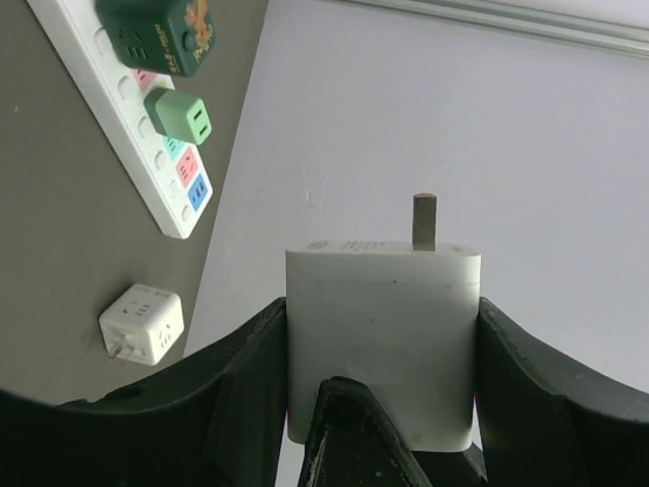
> Does hugging the right side of the frame give less or more clearance from the metal prong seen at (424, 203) than hugging the left side?
(a) more (b) less
(b) less
> If the power strip were slid left in the camera's view with the gripper held still, would the two get closer?
(a) no (b) yes
(a) no
> If the white plug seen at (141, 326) were shoved to the left across the picture, would it head toward the edge or the middle?
(a) the edge (b) the middle
(a) the edge
> To make the power strip's bounding box enclose the metal prong as well, do you extend it on the left or right side?
(a) left (b) right
(b) right
> Sliding the white plug straight sideways out of the frame, which way is the shorter trip, right or left?
(a) right (b) left
(b) left
